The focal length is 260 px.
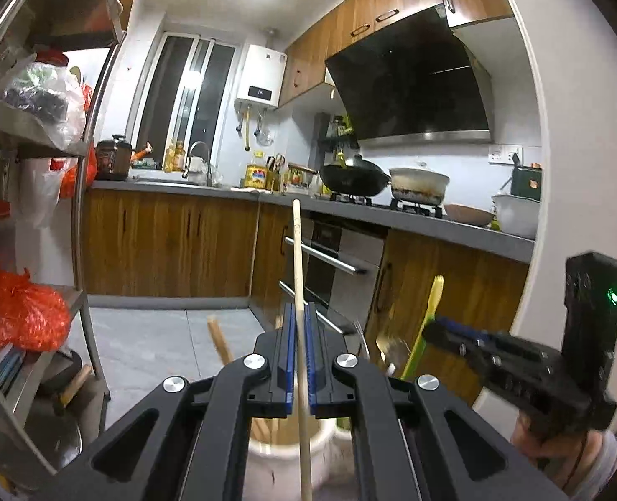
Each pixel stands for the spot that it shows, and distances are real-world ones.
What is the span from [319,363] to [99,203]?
5.209 ft

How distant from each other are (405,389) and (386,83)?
1.399m

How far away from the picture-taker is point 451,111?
89.7 centimetres

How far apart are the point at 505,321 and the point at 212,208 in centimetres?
149.1

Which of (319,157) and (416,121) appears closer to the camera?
(416,121)

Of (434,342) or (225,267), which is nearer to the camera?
(434,342)

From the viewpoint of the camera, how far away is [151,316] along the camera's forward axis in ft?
4.340

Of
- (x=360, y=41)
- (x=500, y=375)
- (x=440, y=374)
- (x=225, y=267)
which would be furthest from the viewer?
(x=225, y=267)

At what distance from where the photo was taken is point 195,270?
4.887 ft

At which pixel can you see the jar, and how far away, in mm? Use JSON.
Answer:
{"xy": [284, 460], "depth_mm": 127}

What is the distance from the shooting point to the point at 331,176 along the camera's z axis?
119.3cm

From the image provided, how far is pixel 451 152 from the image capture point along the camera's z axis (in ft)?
3.454

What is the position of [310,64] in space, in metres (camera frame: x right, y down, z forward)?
(0.029, -1.287, 1.450)

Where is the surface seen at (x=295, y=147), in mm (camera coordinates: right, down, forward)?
(-98, -829, 1959)

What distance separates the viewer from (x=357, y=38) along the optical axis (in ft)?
3.356

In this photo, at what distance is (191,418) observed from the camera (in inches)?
2.39

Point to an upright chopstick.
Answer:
(298,260)

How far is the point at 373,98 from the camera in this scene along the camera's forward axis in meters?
1.214

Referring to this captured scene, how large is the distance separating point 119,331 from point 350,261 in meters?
1.245
